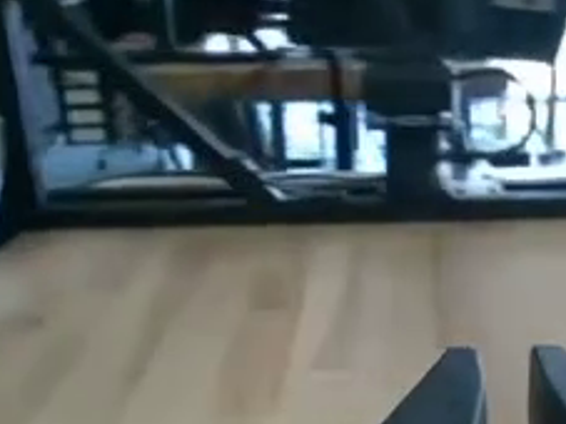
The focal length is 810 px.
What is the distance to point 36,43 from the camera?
0.762 m

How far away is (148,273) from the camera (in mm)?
670

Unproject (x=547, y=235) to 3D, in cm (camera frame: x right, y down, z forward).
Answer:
(23.3, 2.0, 68.8)

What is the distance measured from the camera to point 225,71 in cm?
169.1

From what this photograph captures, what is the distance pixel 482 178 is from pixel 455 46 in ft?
1.442

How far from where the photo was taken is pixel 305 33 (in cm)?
35.4

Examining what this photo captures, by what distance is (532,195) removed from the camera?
0.737 m

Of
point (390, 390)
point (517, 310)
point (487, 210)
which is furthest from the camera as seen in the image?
point (487, 210)

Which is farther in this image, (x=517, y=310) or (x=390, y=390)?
(x=517, y=310)

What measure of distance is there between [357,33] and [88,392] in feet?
0.903

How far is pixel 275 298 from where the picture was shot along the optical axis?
0.605m

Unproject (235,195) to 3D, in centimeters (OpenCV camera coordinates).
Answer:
(-4.1, -1.5, 79.4)

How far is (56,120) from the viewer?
0.808 meters

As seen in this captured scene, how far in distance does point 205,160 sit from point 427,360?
0.340 metres

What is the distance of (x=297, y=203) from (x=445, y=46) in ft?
1.363

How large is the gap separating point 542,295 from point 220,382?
0.239 meters

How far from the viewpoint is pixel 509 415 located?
0.423 metres

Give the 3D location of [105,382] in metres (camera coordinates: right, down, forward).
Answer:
(-0.101, 0.101, 0.502)

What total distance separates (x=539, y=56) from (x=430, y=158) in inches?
14.11

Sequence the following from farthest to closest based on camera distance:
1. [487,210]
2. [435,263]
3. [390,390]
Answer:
[487,210] → [435,263] → [390,390]

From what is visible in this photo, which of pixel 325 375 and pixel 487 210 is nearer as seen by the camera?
pixel 325 375

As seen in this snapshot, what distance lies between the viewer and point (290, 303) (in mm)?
593

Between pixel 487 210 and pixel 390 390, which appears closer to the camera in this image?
pixel 390 390
